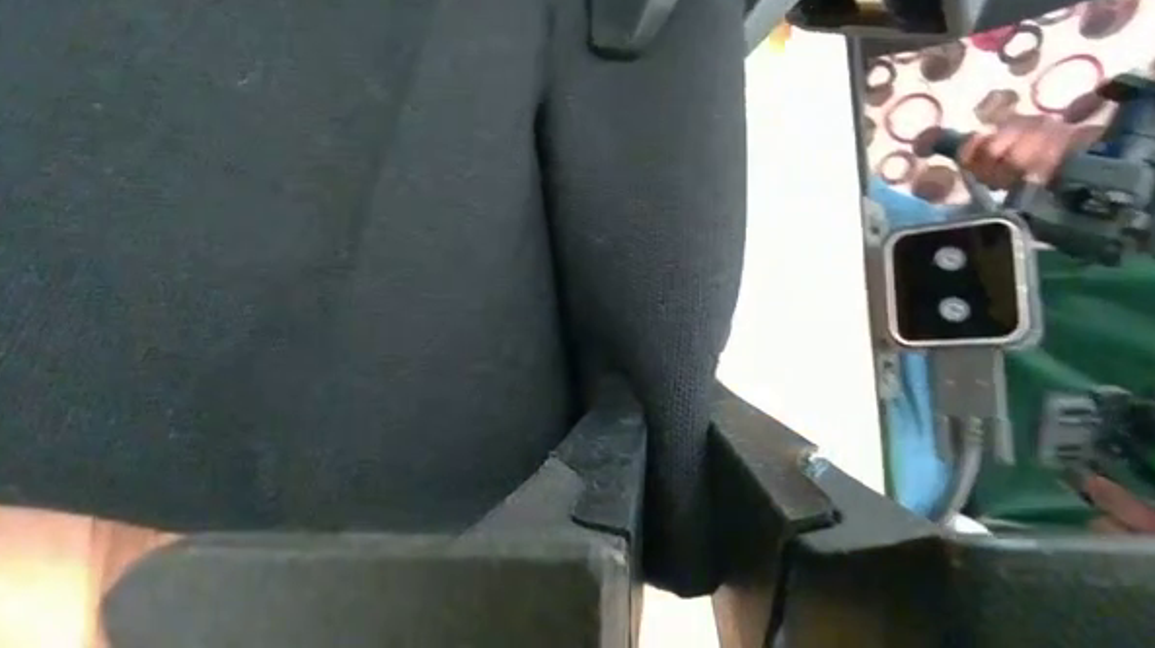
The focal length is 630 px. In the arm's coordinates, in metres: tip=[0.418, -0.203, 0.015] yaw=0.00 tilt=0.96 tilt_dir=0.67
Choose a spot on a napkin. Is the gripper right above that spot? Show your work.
Napkin: pixel (669, 405)
Going straight down, the gripper lands at: (571, 415)
Offset right in the image ≈ -0.012 m (measured in the arm's xy plane; from this camera angle, the point appears right of the landing spot)
Offset up in the image ≈ 0.001 m
Image right, in the arm's axes = (cos(yaw), sin(yaw)) = (cos(0.00), sin(0.00)) = (1.000, 0.000)
Image up, in the arm's axes = (-sin(yaw), cos(yaw)) = (0.000, 1.000)
Move = offset right × image right + offset up × image up = -0.012 × (1.000, 0.000) + 0.001 × (0.000, 1.000) = (-0.012, 0.001) m
Target = tip + move = (0.418, -0.203) + (-0.012, 0.001) = (0.406, -0.202) m
Distance to move = √((-0.012)² + 0.001²) = 0.012 m
Lined up (within 0.02 m)? 0.012 < 0.02, so yes
